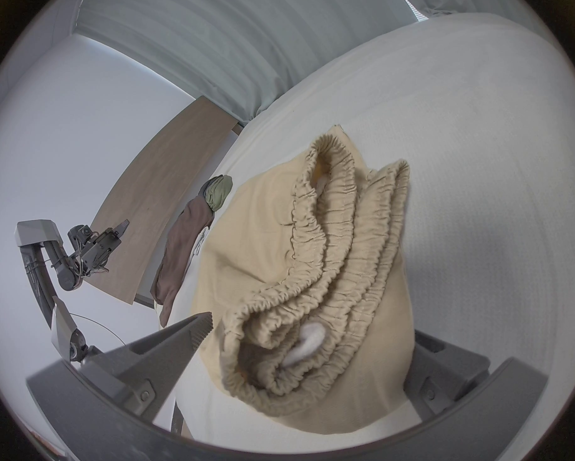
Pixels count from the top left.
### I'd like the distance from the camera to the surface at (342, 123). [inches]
7.8 inches

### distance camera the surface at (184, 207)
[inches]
35.0 inches

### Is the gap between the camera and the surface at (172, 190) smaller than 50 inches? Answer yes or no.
Yes

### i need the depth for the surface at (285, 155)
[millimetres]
278 millimetres

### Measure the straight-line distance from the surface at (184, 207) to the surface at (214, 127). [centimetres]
67.4 centimetres

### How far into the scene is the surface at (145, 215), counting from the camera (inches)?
28.3 inches

